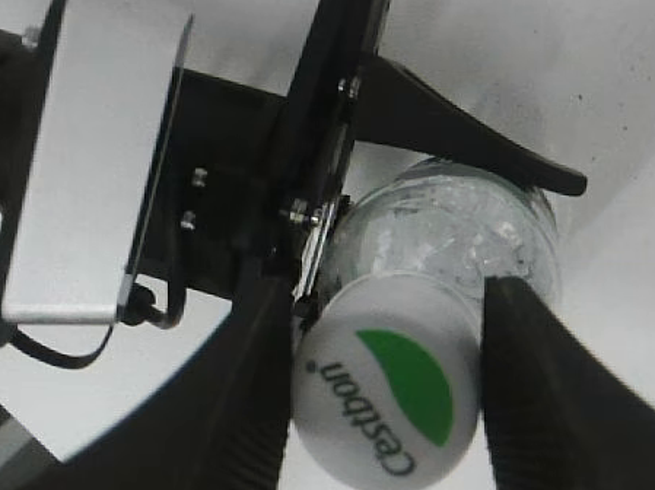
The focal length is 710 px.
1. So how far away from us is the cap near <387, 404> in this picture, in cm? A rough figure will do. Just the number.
11
